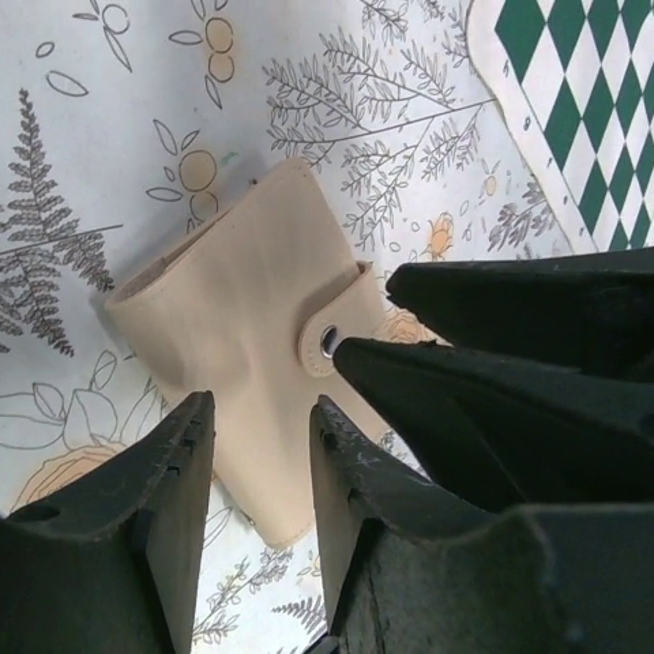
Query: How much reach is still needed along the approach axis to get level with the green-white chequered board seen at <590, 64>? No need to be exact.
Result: 247 millimeters
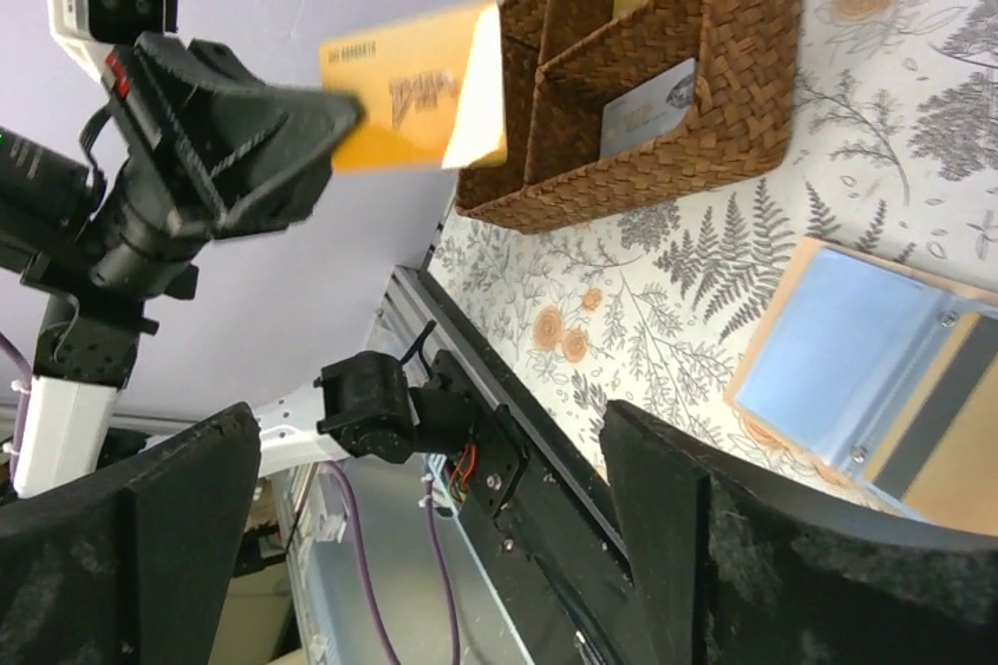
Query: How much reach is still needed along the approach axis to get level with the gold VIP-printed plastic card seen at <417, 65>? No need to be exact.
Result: 141 millimeters
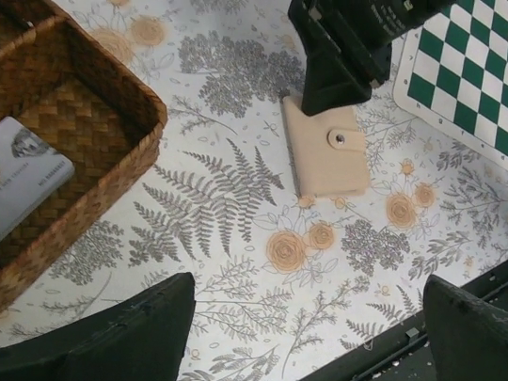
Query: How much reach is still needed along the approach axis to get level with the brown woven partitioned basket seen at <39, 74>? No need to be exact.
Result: 191 millimeters
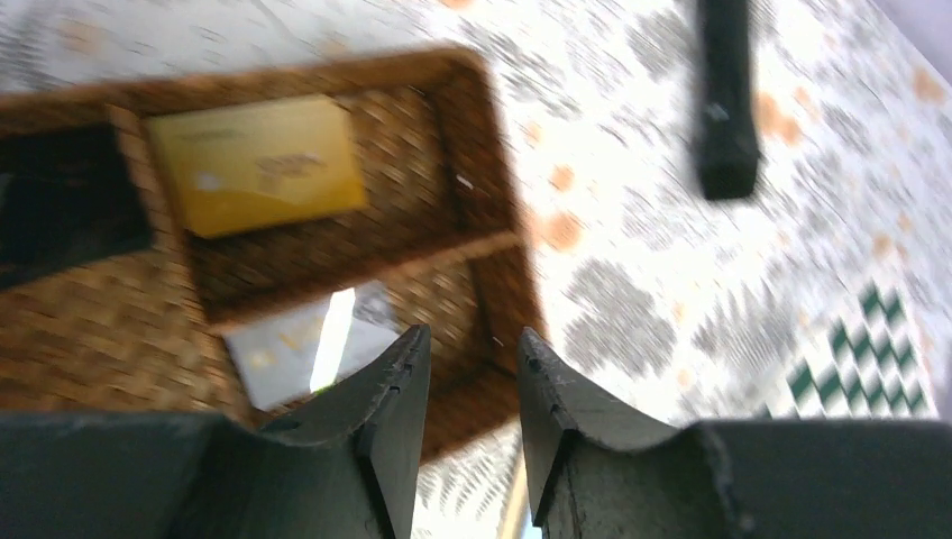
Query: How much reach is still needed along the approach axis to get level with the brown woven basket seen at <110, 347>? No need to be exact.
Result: 41 millimeters
